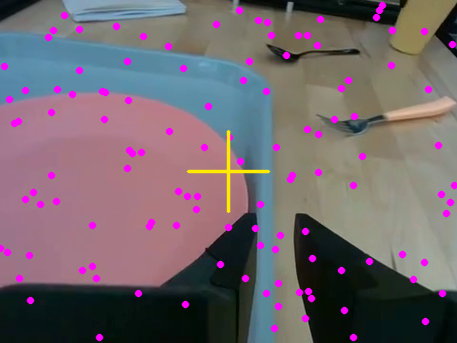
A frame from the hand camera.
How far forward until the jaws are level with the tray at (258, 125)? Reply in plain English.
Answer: The tray at (258, 125) lies ahead of the gripper tips, along the gripper axis, by 7 in.
